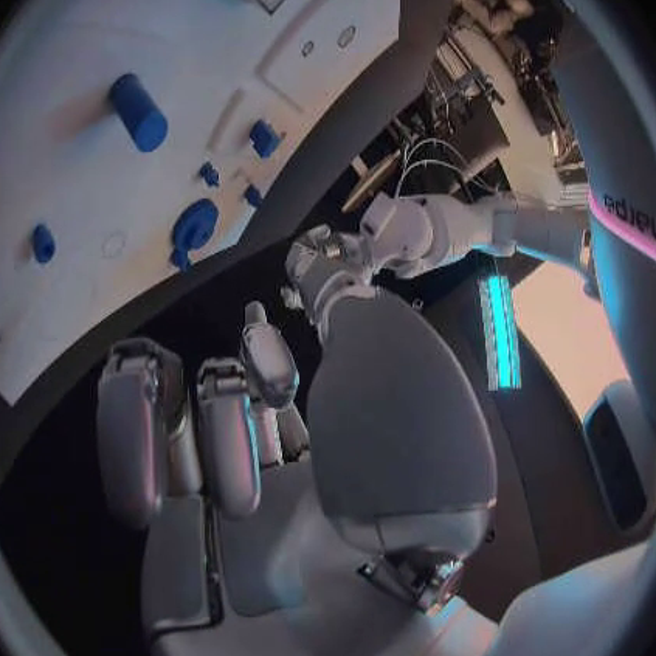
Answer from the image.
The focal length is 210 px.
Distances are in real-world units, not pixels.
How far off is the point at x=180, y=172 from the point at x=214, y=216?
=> 7.8 centimetres
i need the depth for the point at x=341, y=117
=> 29.3 centimetres
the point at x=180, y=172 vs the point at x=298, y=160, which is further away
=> the point at x=298, y=160
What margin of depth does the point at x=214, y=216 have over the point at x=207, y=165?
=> 5.6 centimetres
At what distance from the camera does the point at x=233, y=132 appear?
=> 14.5 centimetres
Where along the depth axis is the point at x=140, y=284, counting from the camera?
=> 18.2 centimetres
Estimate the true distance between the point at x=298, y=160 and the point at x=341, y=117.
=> 9.9 centimetres
